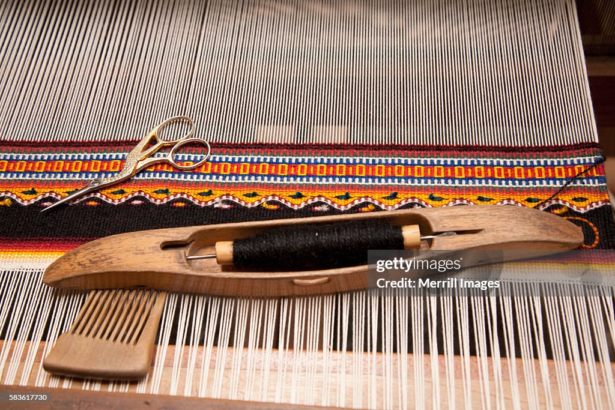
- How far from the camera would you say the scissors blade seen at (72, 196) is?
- 42.9 centimetres.
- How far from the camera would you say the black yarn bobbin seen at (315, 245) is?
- 38.1 centimetres.
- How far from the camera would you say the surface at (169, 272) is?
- 37.9 centimetres.
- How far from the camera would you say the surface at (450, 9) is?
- 50.5 centimetres.
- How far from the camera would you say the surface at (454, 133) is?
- 45.3 centimetres.
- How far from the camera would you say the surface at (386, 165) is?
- 44.1 centimetres.
